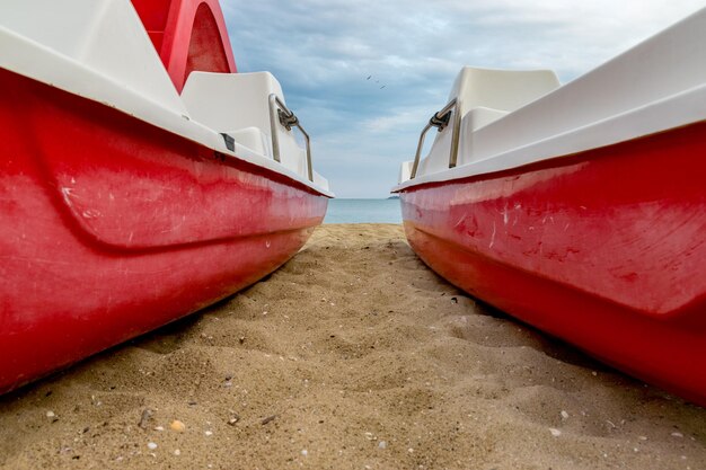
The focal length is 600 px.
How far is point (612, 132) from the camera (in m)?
1.851
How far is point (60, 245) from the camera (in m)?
1.816
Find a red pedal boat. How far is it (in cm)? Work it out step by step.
Position in the image: (580, 202)
Edge pixels: (488, 70), (705, 401)
Size in the image = √((705 − 488)² + (401 − 70)²) = 396 px
Physical size ≈ 135.7 cm
Distance from the camera = focal length × physical size ÷ size in the image = 600 × 135.7 ÷ 396 = 205.6 cm
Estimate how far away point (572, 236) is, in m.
2.053
